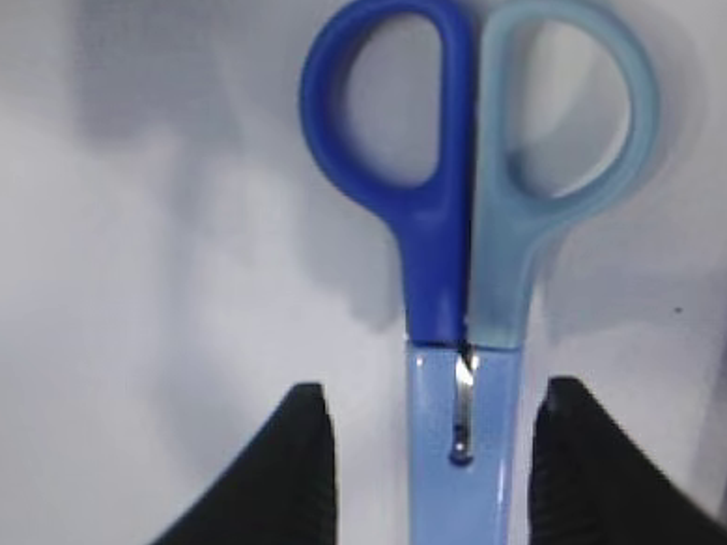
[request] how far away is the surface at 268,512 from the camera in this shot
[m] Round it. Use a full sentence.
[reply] Relative to the camera, the surface at 268,512 sits at a depth of 0.09 m.
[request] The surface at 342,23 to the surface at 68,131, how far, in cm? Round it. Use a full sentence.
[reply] Measured point to point, the surface at 342,23 and the surface at 68,131 are 5 cm apart.
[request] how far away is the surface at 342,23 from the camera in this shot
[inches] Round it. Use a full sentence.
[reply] The surface at 342,23 is at a depth of 5 in.
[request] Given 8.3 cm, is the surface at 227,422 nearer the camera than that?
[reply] no
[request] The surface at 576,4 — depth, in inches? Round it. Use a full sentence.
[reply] Looking through the camera, the surface at 576,4 is about 5 in away.
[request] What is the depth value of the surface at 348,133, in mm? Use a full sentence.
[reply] Relative to the camera, the surface at 348,133 sits at a depth of 143 mm.
